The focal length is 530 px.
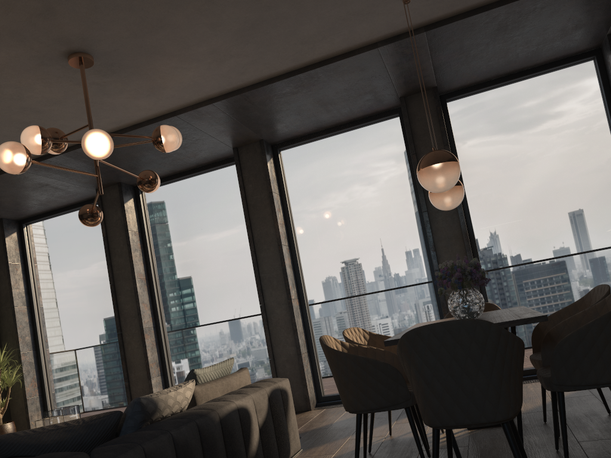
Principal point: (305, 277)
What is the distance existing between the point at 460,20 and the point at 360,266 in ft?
8.48

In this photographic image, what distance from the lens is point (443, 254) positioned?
5.22 meters

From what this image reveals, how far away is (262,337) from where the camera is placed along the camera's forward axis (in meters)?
6.11

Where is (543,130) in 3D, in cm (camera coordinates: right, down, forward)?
(236, -145, 521)

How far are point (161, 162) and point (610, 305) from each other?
15.7 ft

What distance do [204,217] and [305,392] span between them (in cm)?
244

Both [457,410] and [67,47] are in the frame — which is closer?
[457,410]

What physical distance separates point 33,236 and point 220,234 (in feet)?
9.39

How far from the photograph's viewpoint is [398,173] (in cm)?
565

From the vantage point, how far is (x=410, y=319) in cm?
558

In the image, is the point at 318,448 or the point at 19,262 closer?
the point at 318,448

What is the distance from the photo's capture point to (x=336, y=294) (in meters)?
5.84

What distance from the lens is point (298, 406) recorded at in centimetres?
567

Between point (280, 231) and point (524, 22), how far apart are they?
9.80ft

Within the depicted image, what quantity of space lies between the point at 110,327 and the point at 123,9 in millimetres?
4402

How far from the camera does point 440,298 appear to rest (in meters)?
5.20

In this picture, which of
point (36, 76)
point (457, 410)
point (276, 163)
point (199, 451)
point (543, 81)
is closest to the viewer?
point (457, 410)

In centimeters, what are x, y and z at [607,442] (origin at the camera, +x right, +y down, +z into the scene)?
(164, 90, 287)

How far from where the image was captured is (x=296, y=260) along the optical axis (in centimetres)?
595

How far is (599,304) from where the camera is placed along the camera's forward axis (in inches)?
112

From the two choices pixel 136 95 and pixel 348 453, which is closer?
pixel 348 453

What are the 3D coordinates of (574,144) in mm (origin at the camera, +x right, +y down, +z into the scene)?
(2611, -1295, 5119)

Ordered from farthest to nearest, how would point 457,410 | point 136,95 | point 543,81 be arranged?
point 543,81 → point 136,95 → point 457,410
